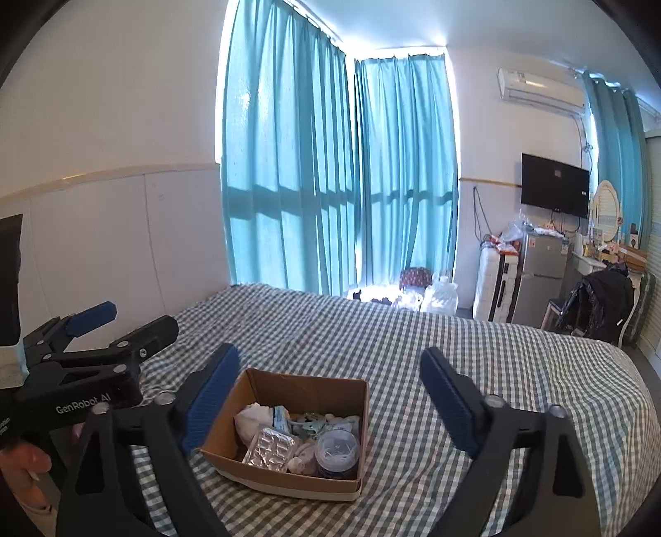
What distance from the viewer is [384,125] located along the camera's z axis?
203.2cm

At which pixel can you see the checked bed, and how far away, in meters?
(455, 351), 0.534 meters

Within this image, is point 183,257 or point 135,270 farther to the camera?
point 183,257

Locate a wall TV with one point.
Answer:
[554, 190]

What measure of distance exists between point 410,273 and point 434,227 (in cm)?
48.2

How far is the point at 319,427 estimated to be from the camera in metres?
0.35

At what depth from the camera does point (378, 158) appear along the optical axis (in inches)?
84.74

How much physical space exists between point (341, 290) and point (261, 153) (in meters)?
1.32

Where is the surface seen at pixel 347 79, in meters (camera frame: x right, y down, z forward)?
(0.155, -1.815, 1.803)

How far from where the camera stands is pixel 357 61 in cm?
183.4

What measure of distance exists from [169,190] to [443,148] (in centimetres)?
214.2

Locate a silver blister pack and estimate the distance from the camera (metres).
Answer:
(271, 448), 0.315 metres

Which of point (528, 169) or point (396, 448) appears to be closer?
point (396, 448)

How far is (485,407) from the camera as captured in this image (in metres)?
0.07

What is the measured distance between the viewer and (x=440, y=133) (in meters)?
1.86

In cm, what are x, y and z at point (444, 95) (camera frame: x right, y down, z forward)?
(102.8, -164.5, 169.1)

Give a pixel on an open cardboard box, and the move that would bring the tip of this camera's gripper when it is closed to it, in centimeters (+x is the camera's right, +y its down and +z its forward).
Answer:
(347, 393), offset (2.8, 15.7, 26.9)

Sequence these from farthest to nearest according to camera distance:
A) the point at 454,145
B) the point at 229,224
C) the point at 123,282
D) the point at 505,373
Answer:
the point at 454,145 > the point at 229,224 > the point at 123,282 > the point at 505,373

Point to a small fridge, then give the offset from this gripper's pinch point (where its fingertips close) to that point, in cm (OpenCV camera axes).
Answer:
(541,273), offset (156.0, -7.2, 127.3)

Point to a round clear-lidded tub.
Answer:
[336,452]

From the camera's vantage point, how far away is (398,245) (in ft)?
7.77

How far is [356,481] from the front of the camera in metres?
0.22

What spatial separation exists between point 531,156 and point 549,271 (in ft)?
3.07
